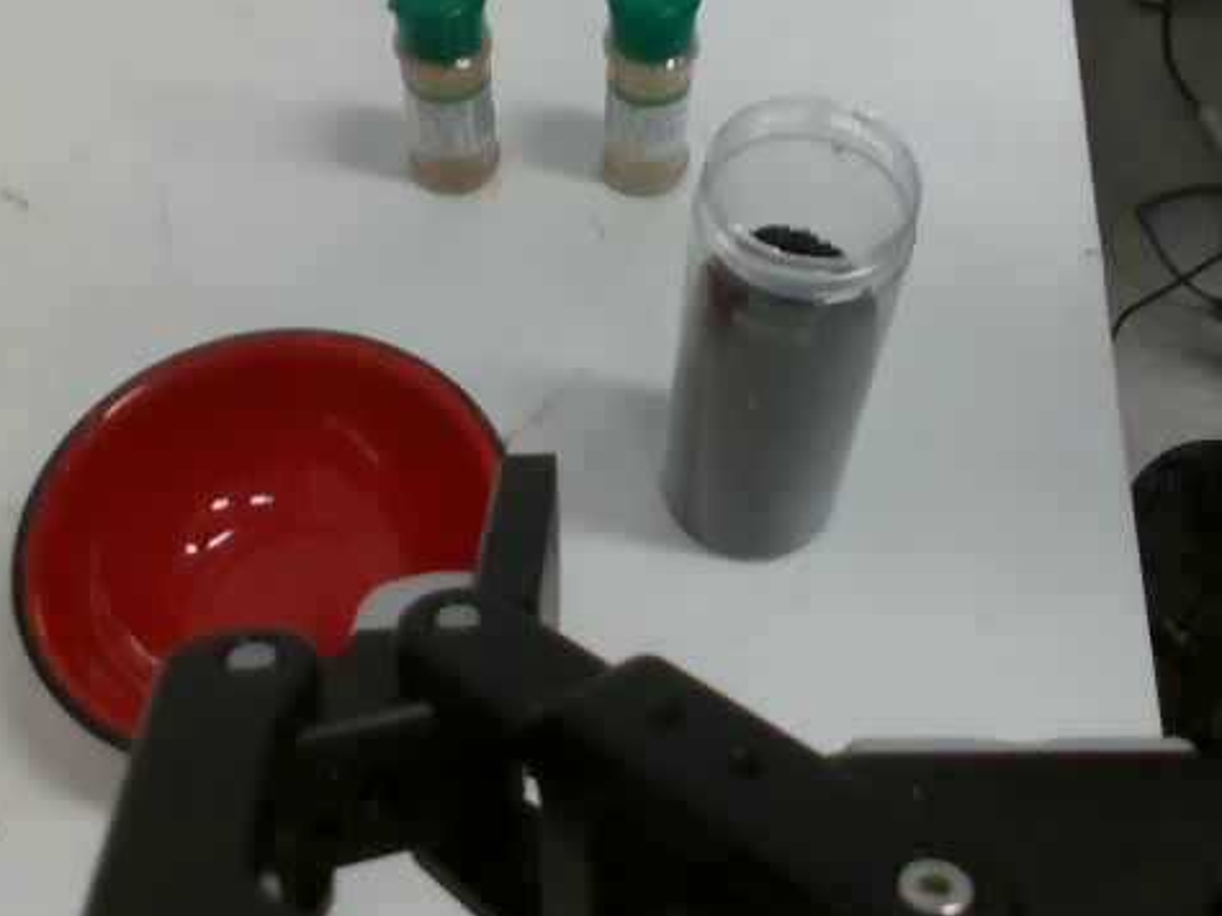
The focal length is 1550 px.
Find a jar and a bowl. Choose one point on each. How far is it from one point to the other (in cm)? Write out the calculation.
Jar: at (788, 328), depth ≈ 43.5 cm
Bowl: at (248, 513), depth ≈ 54.5 cm
Difference across the image ≈ 19.0 cm
Depth difference = 54.5 - 43.5 = 11.0 cm
Distance = √(difference across the image² + depth difference²) = √(19.0² + 11.0²) = 22.0 cm
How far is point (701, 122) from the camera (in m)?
0.68
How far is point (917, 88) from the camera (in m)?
0.69
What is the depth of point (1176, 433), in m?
1.24
